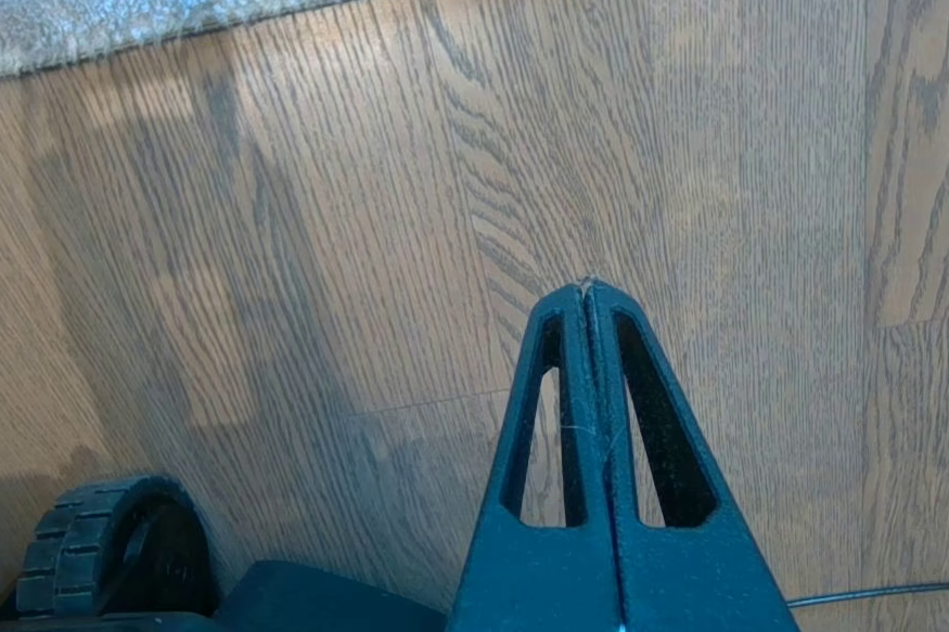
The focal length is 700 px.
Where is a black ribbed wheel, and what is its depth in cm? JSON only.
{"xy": [118, 550], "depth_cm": 46.1}
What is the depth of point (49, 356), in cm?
50.7
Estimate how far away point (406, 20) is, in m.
0.408
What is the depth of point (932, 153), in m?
0.431
